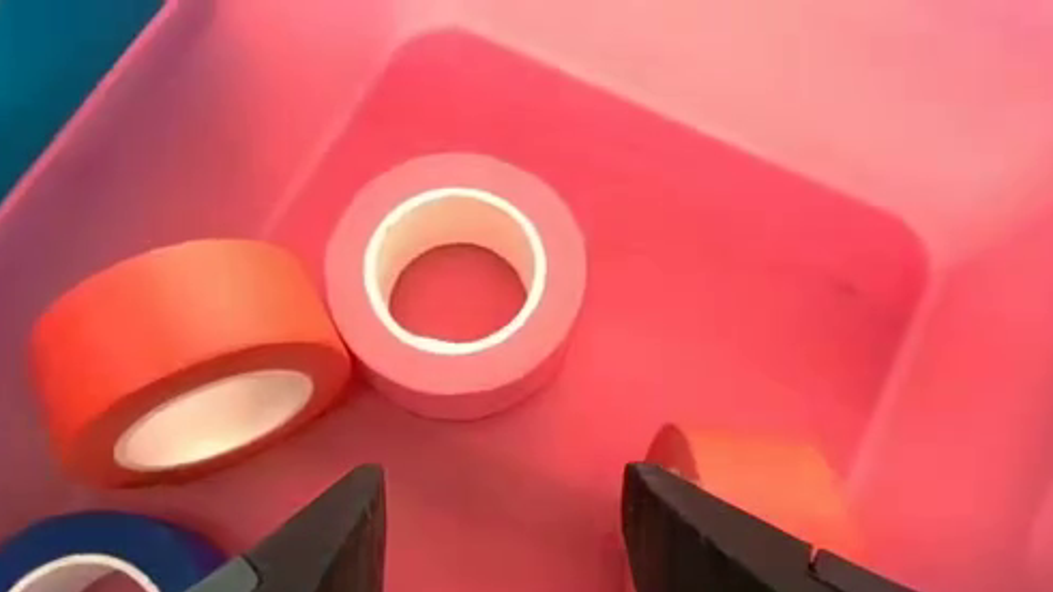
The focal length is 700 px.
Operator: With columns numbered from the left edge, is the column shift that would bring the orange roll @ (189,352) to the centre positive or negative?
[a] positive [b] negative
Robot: [a] positive
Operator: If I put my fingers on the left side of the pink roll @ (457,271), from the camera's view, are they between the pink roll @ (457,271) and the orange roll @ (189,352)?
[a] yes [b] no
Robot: [a] yes
